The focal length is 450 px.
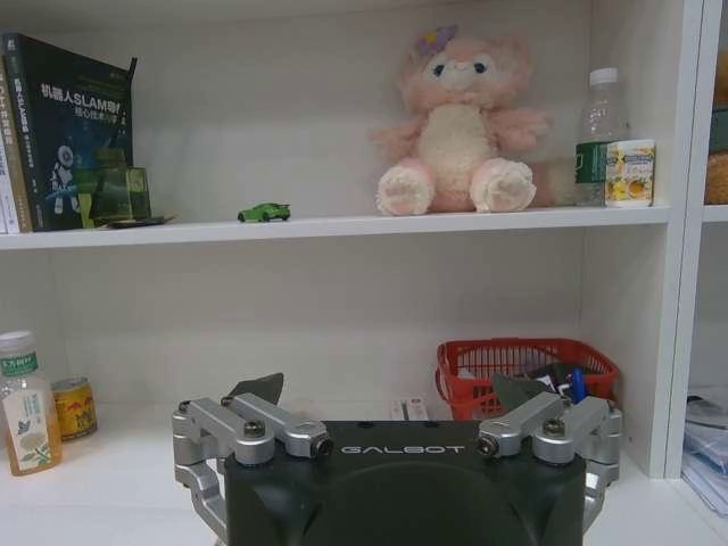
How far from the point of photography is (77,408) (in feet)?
2.362

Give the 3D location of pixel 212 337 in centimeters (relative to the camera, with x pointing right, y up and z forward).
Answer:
(-28.7, -11.1, 83.2)

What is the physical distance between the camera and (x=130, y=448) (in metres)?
0.698

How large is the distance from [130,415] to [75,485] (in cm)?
20.3

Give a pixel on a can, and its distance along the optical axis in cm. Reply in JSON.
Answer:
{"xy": [74, 407], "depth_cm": 71.6}

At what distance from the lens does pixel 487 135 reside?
62.2 cm

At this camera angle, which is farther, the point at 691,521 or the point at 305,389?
the point at 305,389

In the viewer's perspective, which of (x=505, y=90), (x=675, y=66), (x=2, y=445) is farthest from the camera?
(x=2, y=445)

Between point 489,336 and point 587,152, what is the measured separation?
1.128 feet

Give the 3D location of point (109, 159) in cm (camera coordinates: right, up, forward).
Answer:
(-38.4, 17.6, 66.5)

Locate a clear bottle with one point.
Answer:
[597, 137]

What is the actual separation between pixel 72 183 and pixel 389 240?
0.497m

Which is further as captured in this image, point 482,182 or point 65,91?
point 65,91

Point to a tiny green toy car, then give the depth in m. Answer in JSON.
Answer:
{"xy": [264, 212], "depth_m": 0.598}

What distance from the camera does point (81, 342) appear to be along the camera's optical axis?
0.853 metres

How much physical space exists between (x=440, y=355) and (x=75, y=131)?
657 millimetres

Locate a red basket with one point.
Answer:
[526, 369]

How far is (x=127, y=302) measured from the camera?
2.730 ft

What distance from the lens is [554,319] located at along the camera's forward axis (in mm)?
782

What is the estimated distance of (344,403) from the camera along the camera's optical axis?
82.8cm

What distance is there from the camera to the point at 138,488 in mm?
596
